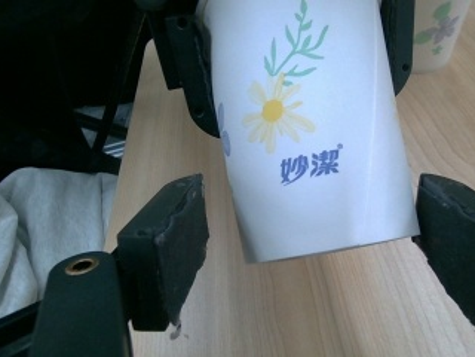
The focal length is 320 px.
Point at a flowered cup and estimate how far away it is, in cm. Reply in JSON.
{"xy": [312, 140], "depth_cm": 8.5}
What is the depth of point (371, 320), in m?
0.17
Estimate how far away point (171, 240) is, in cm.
7.1
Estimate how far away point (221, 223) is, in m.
0.22
